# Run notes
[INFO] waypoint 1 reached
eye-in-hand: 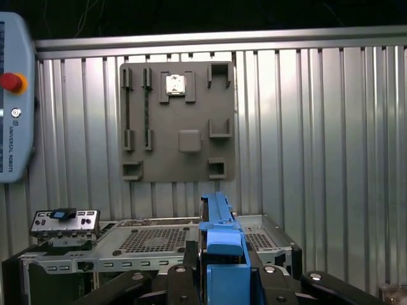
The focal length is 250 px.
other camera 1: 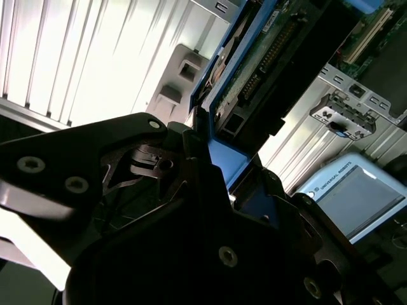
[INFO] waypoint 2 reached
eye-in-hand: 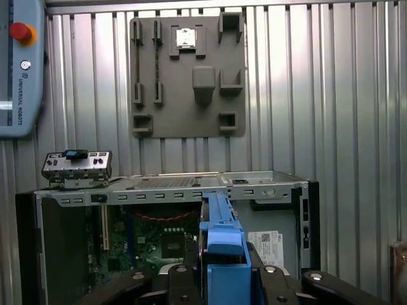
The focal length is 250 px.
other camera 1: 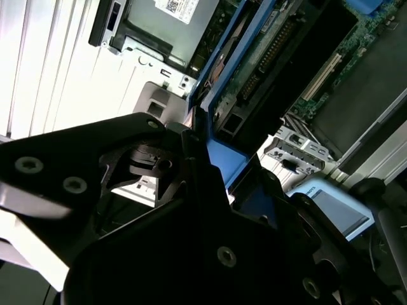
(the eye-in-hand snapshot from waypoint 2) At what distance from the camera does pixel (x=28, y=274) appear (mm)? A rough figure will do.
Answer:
297 millimetres
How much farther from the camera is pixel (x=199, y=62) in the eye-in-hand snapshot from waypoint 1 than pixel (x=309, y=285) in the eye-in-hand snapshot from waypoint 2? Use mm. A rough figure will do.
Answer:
352 millimetres
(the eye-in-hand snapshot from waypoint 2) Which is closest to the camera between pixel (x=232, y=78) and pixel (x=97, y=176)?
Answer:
Pixel (x=97, y=176)
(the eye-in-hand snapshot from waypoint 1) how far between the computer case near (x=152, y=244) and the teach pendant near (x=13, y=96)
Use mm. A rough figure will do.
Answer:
356 millimetres
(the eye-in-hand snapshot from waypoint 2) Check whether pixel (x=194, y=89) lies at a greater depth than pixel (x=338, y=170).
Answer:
No
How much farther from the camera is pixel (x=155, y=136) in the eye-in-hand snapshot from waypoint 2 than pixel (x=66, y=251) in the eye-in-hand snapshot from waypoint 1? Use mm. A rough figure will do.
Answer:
134 millimetres
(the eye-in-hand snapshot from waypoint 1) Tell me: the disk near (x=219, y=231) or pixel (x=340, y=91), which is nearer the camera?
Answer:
The disk near (x=219, y=231)
